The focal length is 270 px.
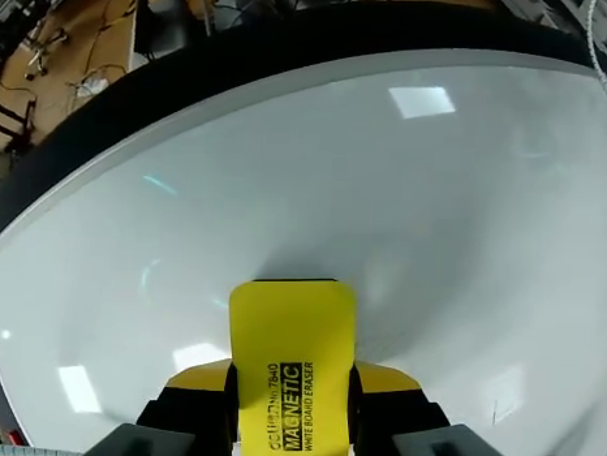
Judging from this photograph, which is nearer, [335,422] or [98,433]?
[335,422]

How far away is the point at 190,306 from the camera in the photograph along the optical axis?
0.127m

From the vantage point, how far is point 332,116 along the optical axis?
13.8 cm

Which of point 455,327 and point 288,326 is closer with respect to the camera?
point 288,326

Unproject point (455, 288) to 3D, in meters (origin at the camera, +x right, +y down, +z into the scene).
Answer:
(0.079, 0.030, 0.125)

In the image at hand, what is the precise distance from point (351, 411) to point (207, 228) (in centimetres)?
10.5

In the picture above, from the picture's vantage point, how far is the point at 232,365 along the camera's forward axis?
0.088 metres

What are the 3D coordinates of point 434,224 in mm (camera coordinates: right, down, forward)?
(67, -2, 129)

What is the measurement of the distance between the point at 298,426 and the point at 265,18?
0.236m

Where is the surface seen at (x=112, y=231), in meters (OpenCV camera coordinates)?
(-0.111, 0.000, 0.133)

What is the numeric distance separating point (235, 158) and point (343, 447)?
0.469 feet

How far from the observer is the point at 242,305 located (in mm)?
92

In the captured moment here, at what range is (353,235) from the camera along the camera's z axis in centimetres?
13.0

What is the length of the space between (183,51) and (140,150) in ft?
0.266

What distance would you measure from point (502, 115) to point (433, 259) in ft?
0.379

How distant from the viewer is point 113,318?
12.6 cm

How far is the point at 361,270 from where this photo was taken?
127mm

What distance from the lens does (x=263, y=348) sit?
0.292 ft

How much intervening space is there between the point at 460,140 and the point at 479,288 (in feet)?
0.276

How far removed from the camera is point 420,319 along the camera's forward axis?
12.4 cm

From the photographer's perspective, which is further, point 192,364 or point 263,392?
point 192,364
